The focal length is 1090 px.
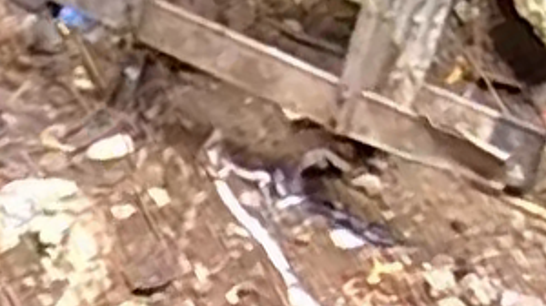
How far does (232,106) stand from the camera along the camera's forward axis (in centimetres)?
156.2

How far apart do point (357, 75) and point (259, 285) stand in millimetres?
284

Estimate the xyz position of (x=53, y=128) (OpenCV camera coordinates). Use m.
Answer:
(-0.299, -0.033, 1.539)

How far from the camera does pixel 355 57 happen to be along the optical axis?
132.1 cm

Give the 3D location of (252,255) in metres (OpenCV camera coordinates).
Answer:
(-0.026, 0.130, 1.378)

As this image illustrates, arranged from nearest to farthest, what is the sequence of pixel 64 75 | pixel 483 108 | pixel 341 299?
pixel 341 299 < pixel 483 108 < pixel 64 75

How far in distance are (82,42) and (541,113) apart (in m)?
0.721

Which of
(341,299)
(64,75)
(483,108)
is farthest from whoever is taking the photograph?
(64,75)

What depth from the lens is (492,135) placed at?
4.615ft

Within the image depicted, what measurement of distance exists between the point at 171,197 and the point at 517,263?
1.496 ft

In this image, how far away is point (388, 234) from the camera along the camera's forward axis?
1.397m

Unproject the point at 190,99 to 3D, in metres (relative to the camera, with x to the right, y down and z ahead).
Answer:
(-0.119, -0.078, 1.602)

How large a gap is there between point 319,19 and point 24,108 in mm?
483

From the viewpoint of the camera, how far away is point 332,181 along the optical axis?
1469mm

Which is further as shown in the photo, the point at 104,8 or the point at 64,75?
the point at 64,75

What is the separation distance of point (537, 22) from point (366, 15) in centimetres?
29.9

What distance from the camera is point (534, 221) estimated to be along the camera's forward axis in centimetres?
139.2

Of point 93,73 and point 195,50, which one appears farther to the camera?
point 93,73

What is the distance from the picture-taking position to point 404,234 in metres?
1.398

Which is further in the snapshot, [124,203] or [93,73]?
[93,73]

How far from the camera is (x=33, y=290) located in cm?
129.5

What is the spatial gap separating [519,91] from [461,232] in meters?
0.276

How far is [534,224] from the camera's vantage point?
1.389 m
